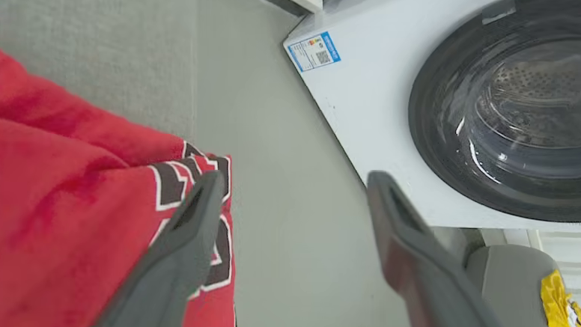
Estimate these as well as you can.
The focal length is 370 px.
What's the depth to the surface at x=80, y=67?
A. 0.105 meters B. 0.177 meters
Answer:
B.
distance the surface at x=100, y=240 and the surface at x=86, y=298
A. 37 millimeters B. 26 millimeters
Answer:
B.
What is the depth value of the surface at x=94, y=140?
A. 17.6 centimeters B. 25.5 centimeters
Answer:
A.
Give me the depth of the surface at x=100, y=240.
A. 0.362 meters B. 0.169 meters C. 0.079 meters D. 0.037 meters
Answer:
B.
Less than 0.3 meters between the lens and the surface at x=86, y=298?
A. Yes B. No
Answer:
A.
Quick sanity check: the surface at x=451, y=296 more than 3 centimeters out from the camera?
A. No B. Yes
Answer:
B.
